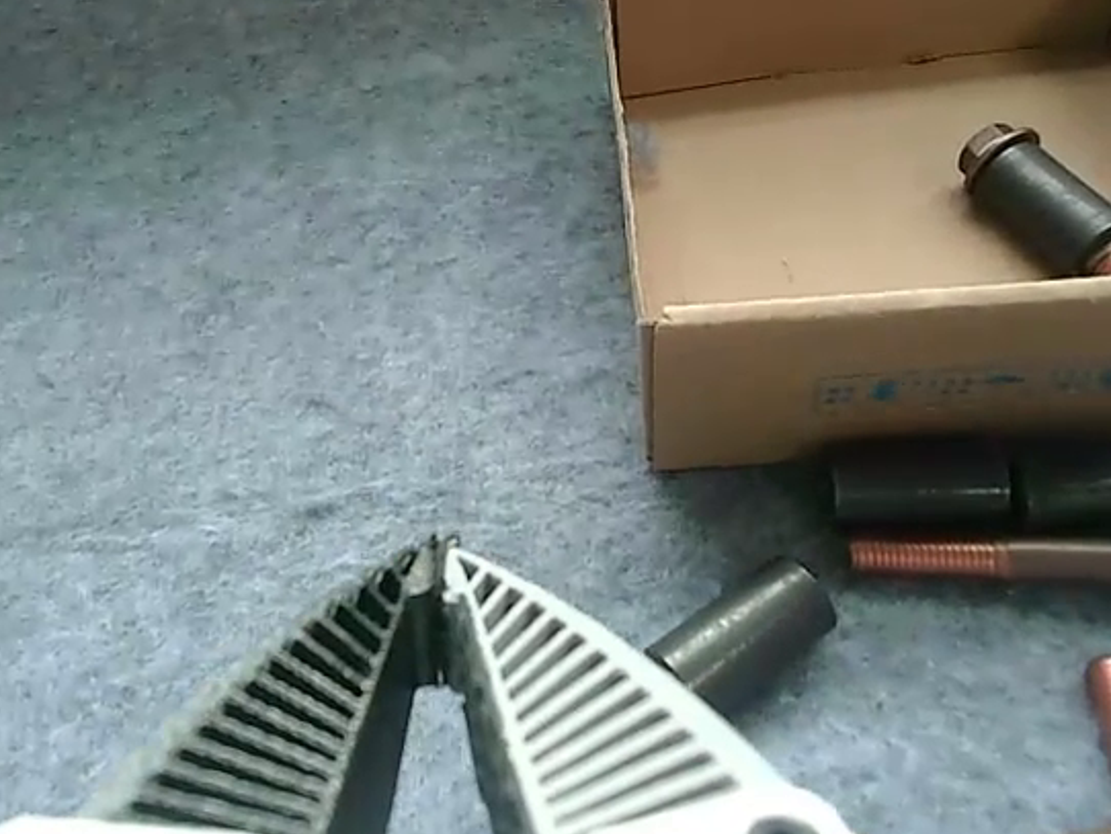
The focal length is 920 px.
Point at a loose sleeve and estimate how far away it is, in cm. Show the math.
Pixel: (738, 632)
Endpoints: (720, 599), (776, 675)
Size in pixels = sqrt((776 - 720)**2 + (675 - 599)**2) = 94 px
Physical size ~ 1.7 cm
Distance = focal length * physical size / size in pixels = 920 * 1.7 / 94 = 16.6 cm
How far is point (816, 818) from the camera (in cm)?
7.6
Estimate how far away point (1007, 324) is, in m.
0.168
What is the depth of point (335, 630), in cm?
10.7
